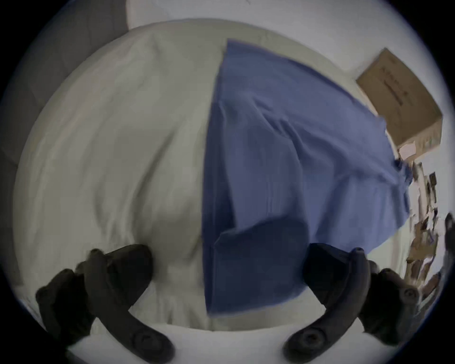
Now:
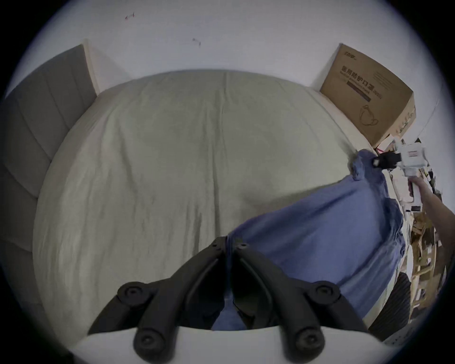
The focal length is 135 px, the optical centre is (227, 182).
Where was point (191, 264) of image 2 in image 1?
on the gripper
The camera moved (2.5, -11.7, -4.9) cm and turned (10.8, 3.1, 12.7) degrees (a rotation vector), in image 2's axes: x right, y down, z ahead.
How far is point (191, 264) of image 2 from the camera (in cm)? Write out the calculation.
In image 1: it moves with the camera, so can't triangulate
Depth ≈ 6.9 cm
